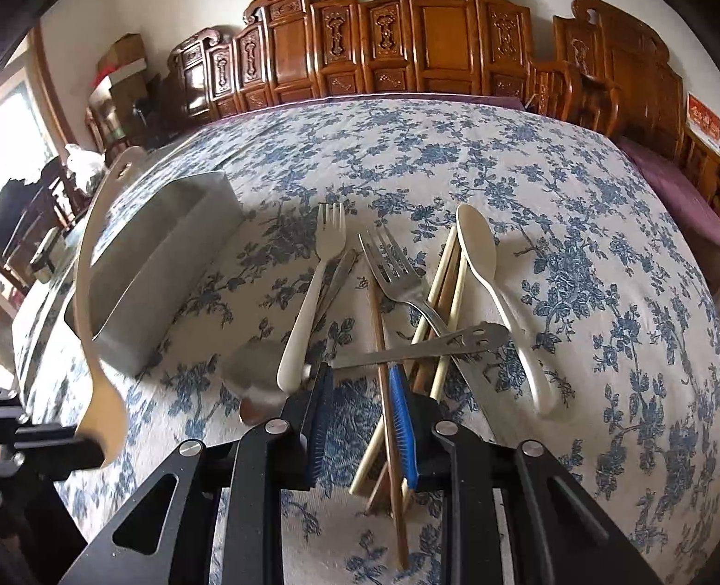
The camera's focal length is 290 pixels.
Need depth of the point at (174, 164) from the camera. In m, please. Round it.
Roughly 0.51 m.
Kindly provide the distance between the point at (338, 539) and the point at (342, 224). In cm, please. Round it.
Around 23 cm, point to point.
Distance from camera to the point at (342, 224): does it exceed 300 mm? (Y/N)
N
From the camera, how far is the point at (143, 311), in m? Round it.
I'd estimate 0.17 m.
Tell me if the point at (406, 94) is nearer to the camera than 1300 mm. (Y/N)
Y
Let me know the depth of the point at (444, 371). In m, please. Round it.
Estimated at 0.14 m.
